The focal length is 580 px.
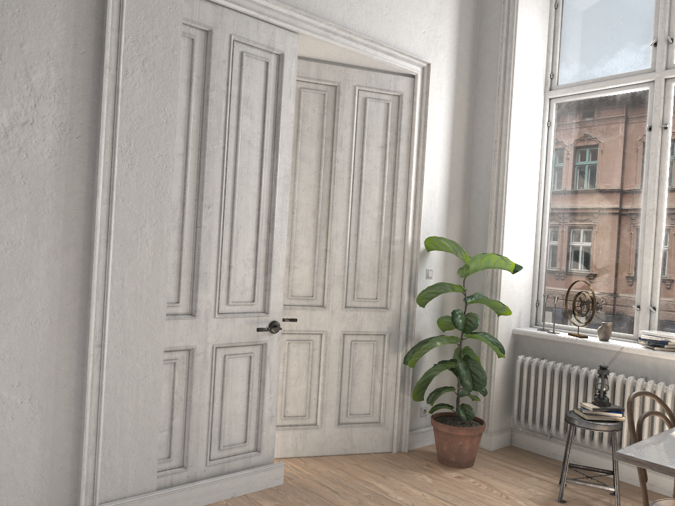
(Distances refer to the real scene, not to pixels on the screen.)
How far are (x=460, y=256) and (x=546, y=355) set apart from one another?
42.6 inches

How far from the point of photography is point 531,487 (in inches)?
151

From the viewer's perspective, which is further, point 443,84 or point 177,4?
point 443,84

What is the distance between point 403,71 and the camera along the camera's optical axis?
4.28m

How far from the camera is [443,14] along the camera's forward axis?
451cm

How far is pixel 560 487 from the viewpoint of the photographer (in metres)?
3.64

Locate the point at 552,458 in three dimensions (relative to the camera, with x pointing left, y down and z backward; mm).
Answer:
(-1637, 1524, -4446)

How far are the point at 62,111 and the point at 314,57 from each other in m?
1.90

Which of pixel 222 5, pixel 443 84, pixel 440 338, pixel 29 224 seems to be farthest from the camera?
pixel 443 84

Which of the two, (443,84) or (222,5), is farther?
(443,84)

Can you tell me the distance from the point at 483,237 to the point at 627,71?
1.62 meters

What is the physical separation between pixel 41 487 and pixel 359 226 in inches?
99.5

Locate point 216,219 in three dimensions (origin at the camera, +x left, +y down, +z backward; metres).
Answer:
(0.69, -0.22, -3.32)

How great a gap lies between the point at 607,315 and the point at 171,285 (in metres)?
3.22

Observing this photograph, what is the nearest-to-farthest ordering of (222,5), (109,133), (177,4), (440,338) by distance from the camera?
(109,133) < (177,4) < (222,5) < (440,338)

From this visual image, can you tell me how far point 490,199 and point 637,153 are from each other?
3.61 feet

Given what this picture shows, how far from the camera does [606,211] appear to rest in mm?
4468

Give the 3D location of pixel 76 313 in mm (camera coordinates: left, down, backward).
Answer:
(1262, 267, -2823)

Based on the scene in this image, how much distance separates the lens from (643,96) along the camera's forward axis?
429cm

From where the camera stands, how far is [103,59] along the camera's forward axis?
9.25 ft

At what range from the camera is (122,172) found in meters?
2.94

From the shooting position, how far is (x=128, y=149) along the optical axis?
295 centimetres

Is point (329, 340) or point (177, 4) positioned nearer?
point (177, 4)
